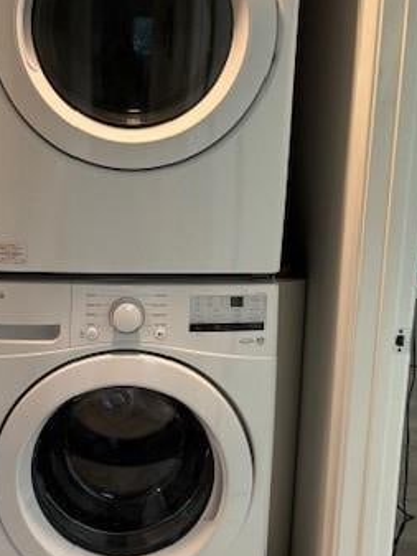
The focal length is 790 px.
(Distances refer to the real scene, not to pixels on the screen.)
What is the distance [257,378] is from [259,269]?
23 centimetres

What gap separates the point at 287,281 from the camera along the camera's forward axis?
1.93m

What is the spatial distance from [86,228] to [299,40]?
0.82 meters

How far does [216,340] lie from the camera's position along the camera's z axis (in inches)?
65.7

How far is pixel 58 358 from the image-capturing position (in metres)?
1.63

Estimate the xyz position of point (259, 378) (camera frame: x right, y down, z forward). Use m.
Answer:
(0.11, 0.21, 1.70)

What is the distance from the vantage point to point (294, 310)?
1.95 m

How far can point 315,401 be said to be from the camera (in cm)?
190

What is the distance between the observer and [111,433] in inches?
70.5

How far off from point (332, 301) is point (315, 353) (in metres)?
0.20

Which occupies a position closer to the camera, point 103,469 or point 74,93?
point 74,93

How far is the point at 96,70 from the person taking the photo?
5.06 feet

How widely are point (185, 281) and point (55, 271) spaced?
0.27m

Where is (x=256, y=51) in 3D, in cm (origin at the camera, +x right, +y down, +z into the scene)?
(9, -44, 150)

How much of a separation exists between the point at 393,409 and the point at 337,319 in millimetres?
211

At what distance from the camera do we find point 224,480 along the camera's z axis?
5.73 ft

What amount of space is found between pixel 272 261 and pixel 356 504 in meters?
0.53

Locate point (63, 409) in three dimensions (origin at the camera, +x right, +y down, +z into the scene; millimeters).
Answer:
(-318, 287, 1738)

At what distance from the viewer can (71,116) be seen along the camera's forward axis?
4.96 ft
